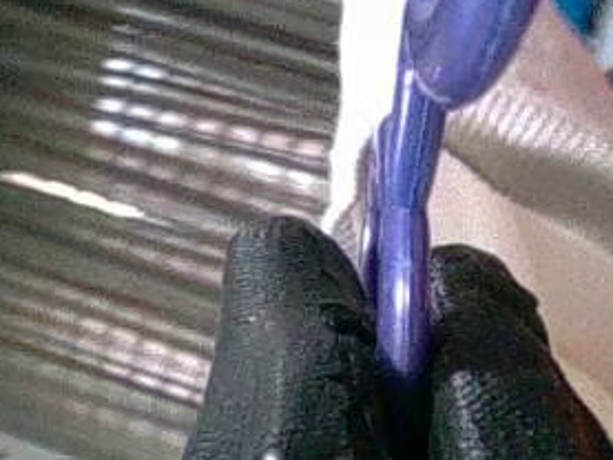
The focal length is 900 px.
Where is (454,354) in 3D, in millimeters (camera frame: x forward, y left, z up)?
(71, -12, -10)

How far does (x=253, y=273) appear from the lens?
0.081 meters

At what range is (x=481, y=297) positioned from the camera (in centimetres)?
7.8

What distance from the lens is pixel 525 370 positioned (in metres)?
0.068

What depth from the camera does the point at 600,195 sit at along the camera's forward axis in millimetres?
115

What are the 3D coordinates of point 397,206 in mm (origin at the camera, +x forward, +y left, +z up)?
(79, -8, 2)

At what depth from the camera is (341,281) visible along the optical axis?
0.257ft

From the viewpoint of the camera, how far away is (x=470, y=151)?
11.5 centimetres

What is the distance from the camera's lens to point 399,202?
79 mm

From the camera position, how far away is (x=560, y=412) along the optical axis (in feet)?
0.215

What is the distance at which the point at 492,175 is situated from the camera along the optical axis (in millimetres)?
117
